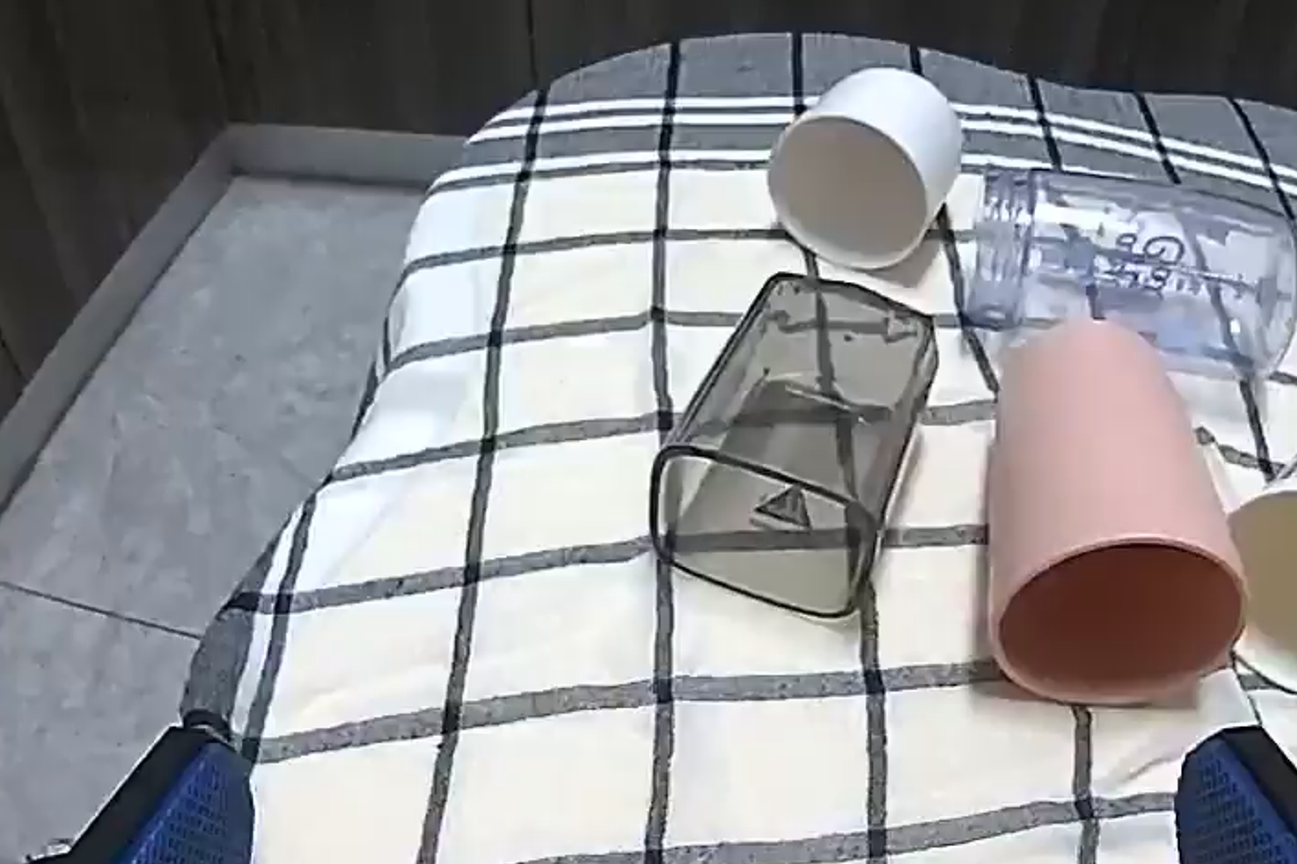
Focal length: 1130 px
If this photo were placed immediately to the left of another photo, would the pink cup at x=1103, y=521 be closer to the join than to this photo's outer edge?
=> Yes.
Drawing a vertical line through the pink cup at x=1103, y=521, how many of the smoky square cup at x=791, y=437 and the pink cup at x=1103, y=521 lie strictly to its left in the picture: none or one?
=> One.
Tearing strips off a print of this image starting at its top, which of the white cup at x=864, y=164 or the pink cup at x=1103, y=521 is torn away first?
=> The white cup.
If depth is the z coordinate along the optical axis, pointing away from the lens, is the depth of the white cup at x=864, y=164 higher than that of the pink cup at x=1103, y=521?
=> Yes.
